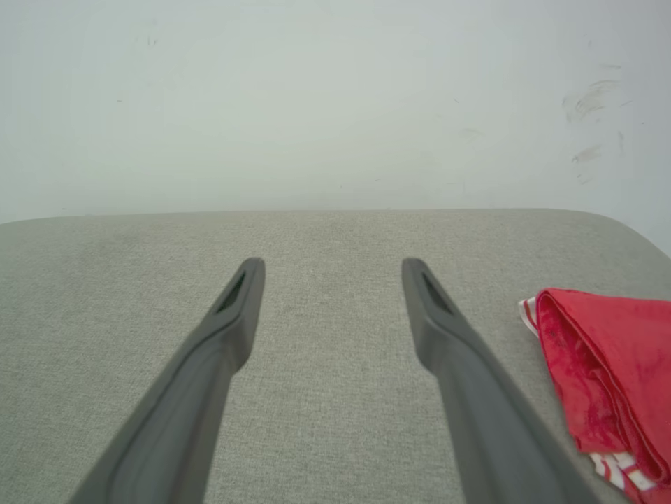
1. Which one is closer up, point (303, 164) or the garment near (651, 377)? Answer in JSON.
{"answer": "garment near (651, 377)"}
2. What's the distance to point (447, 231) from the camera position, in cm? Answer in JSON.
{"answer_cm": 44.4}
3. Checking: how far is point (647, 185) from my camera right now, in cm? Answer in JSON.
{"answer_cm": 61.4}
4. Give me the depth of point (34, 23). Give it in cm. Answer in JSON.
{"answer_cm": 58.2}
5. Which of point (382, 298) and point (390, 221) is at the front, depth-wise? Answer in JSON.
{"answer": "point (382, 298)"}
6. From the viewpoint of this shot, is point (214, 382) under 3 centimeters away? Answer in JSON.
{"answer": false}
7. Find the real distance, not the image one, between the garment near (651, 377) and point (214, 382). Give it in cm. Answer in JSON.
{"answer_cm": 26.8}
